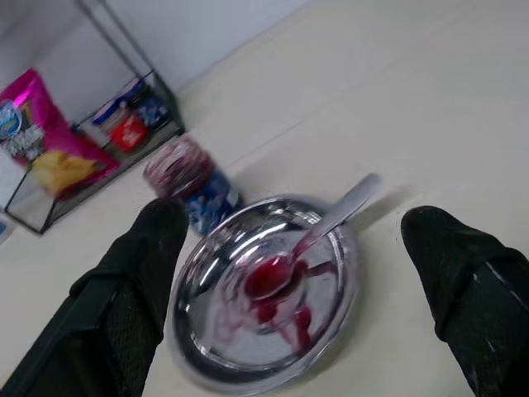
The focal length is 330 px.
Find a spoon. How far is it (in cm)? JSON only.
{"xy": [270, 276], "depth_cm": 24.3}
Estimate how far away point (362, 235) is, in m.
0.231
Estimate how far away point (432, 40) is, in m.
0.358
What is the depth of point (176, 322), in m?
0.240
